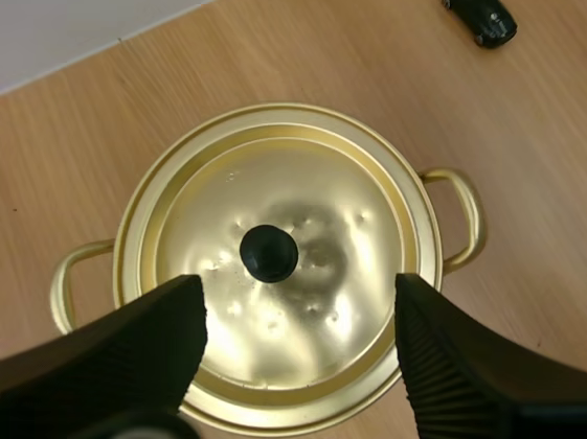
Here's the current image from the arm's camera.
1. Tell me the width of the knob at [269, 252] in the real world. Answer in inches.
1.1 inches wide.
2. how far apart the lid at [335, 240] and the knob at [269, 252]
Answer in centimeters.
It comes to 4.0 centimeters.
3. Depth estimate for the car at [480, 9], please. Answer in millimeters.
307 millimeters.
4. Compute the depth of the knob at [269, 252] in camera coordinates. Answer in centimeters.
Around 18.3 centimeters.
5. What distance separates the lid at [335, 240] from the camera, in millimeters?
Estimated at 211 millimeters.
